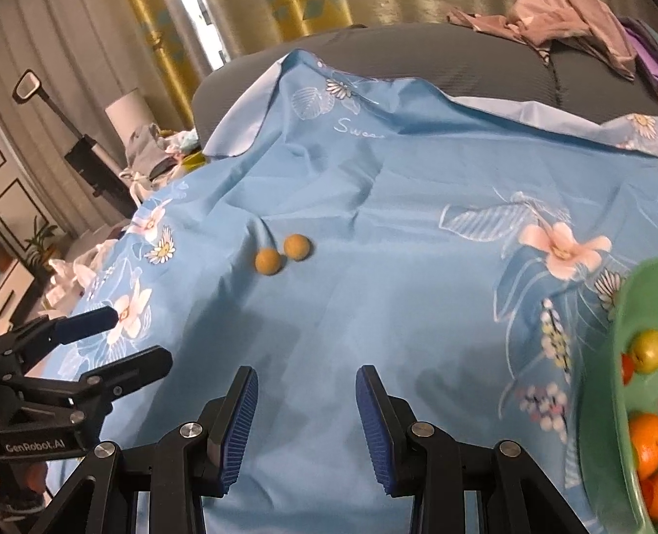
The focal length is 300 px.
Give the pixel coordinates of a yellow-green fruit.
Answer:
(649, 350)

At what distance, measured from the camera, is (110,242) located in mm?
625

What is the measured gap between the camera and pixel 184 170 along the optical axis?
65.3 centimetres

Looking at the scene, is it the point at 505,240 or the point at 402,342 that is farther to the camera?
the point at 505,240

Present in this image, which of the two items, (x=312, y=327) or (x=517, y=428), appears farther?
(x=312, y=327)

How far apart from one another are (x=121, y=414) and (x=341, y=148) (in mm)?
462

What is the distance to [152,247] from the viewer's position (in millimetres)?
398

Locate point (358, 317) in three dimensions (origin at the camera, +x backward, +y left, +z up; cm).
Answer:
(-24.5, -2.4, -4.1)

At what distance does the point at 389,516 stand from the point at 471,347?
13.1 centimetres

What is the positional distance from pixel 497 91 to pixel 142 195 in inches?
31.16

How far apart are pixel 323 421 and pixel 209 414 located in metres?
0.13

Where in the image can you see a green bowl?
[624, 302]

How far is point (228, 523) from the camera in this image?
13.4cm

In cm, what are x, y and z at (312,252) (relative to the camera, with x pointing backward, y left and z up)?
(-31.3, 1.7, 1.5)

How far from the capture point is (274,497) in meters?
0.15

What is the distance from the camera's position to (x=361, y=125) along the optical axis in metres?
0.50

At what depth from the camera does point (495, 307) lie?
0.712 ft

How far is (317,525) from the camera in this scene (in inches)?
5.16

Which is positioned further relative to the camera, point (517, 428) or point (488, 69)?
point (488, 69)
